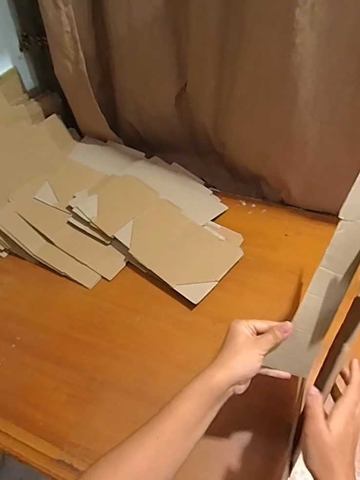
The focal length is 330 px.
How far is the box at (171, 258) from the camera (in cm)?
81.8
